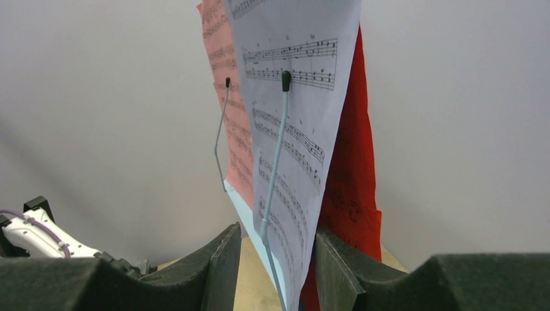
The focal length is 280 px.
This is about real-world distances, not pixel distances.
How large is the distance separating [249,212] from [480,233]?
469 mm

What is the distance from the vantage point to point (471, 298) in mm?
31

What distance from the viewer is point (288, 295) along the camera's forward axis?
24.6 cm

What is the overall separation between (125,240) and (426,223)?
0.899m

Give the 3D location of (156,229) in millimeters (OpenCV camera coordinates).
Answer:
(-410, 235, 931)

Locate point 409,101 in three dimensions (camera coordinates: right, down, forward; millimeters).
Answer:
(301, -134, 651)

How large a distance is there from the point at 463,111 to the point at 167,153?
2.489ft

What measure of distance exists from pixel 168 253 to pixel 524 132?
1.015 meters

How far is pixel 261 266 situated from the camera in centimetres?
88.4

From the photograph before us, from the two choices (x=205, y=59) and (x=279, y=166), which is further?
(x=205, y=59)

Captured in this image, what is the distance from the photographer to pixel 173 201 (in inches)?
35.89

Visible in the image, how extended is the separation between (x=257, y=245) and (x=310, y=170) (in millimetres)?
186

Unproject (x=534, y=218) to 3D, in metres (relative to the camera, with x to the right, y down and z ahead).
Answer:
(0.408, 0.095, 0.446)

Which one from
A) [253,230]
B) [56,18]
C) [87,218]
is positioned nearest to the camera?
[253,230]

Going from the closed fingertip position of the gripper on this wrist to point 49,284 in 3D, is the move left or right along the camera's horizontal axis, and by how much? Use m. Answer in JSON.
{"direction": "left", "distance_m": 0.024}

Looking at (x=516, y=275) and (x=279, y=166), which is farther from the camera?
(x=279, y=166)

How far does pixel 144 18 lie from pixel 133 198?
51.7 centimetres

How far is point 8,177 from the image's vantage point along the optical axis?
74.1 cm

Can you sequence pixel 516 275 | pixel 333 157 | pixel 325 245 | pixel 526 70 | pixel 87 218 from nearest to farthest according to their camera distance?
pixel 516 275, pixel 325 245, pixel 333 157, pixel 526 70, pixel 87 218

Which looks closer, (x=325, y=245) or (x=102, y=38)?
(x=325, y=245)

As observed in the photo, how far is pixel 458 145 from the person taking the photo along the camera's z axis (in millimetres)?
550

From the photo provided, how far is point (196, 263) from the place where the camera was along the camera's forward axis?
84mm

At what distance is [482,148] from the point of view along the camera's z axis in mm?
504

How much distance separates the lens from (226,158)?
2.984ft

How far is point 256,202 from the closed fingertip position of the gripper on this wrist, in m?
0.183

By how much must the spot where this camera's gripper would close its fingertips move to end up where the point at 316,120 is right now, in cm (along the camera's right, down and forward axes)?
(2.3, -5.7, 0.9)

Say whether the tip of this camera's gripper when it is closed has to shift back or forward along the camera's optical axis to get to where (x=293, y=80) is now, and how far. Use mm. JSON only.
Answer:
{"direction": "forward", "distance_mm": 31}
